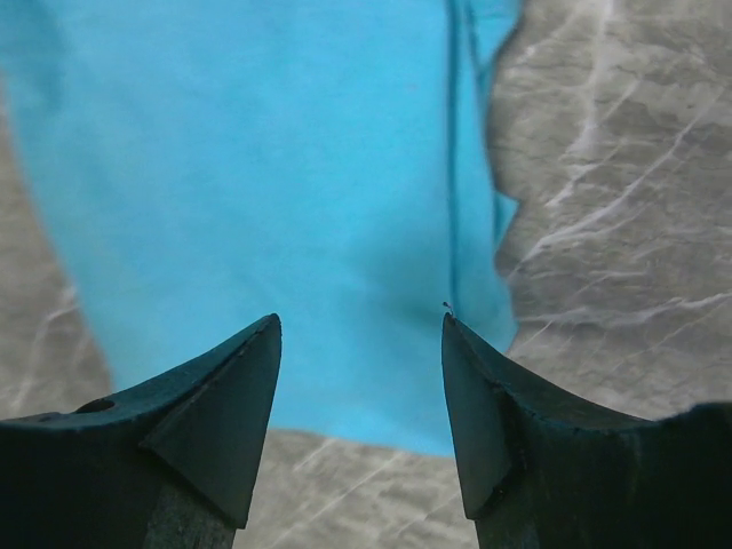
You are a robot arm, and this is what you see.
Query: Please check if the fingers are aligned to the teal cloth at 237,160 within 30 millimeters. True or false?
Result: False
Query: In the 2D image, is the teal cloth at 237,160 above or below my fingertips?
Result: Above
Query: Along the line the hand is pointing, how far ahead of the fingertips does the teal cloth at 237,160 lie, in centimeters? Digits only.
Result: 7.7
